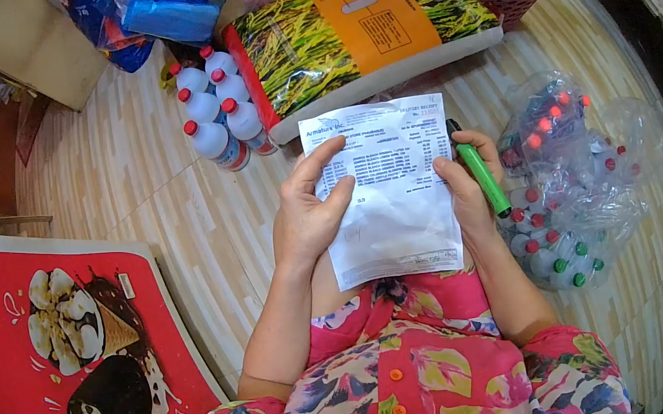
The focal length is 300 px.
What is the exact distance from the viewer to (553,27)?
727mm

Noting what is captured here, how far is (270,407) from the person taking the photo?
278 millimetres

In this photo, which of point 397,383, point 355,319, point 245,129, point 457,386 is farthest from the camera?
point 245,129

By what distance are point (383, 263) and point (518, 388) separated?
0.730 ft

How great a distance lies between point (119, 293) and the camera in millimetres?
551

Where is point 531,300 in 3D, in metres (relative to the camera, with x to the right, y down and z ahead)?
(0.253, 0.122, 0.309)

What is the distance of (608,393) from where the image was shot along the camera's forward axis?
0.13 meters

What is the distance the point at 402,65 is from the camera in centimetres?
58.1

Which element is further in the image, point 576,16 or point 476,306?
point 576,16

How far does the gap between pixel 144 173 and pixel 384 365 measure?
950mm

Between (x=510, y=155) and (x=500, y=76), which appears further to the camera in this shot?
(x=500, y=76)

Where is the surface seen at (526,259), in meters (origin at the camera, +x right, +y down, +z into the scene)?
(0.461, 0.128, 0.599)

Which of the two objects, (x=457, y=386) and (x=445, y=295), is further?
(x=445, y=295)

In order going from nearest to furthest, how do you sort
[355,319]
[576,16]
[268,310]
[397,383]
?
1. [397,383]
2. [268,310]
3. [355,319]
4. [576,16]

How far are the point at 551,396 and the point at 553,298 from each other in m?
0.67

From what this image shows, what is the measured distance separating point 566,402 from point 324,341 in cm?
30.6

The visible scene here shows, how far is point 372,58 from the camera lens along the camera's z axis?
1.796 ft

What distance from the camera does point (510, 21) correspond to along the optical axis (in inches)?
26.45

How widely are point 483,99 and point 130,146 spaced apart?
3.853 feet

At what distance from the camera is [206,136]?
0.62 metres

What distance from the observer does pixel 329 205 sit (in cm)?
30.4

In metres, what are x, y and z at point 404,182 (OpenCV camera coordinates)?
(0.083, -0.029, 0.337)

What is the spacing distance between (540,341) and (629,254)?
2.776ft
